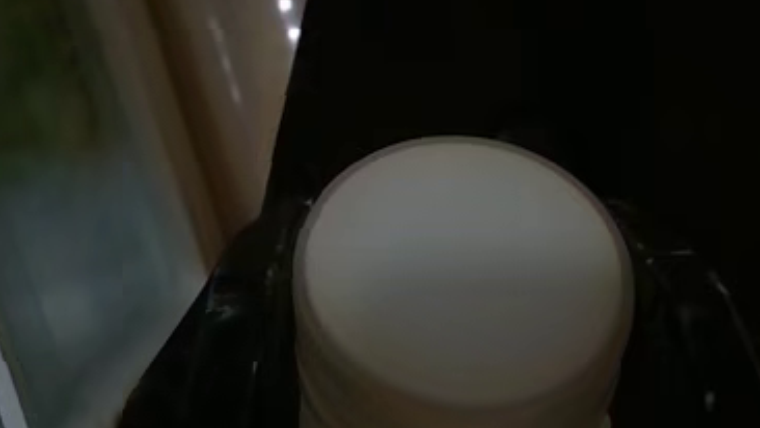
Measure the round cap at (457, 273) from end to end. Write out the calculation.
Actual size ~ 3.3 cm
Edge pixels: (297, 273), (628, 273)
Size in pixels = 628 - 297 = 331 px
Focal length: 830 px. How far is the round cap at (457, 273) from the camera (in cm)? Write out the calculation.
Distance = focal length * actual size / size in pixels = 830 * 3.3 / 331 = 8.3 cm
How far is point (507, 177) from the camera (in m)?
0.09
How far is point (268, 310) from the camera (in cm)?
7.8
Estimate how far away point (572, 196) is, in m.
0.09
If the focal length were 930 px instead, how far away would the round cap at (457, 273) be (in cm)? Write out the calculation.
Distance = focal length * actual size / size in pixels = 930 * 3.3 / 331 = 9.3 cm
